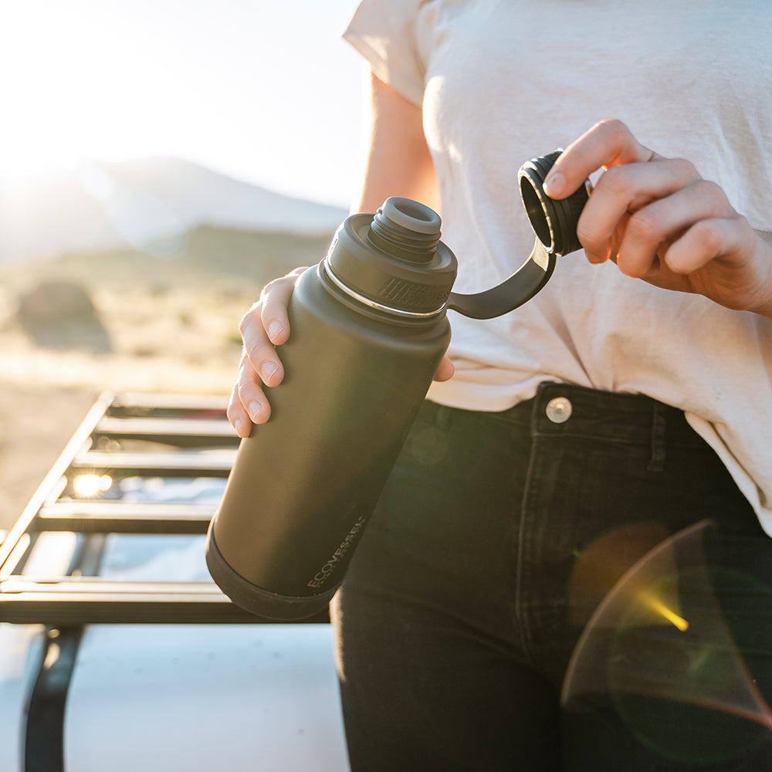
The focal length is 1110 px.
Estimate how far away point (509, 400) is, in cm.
79.2
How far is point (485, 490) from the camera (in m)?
0.801
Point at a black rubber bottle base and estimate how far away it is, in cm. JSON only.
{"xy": [259, 594], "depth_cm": 73.0}
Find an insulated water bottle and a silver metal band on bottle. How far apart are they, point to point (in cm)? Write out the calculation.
Insulated water bottle: at (357, 394), depth ~ 66.9 cm
Silver metal band on bottle: at (374, 303), depth ~ 66.3 cm
Gap in the image plane ~ 5.5 cm
Depth gap = 66.9 - 66.3 = 0.6 cm
Straight-line distance = sqrt(gap in the image plane**2 + depth gap**2) = sqrt(5.5**2 + 0.6**2) = 5.5 cm
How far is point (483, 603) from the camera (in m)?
0.805
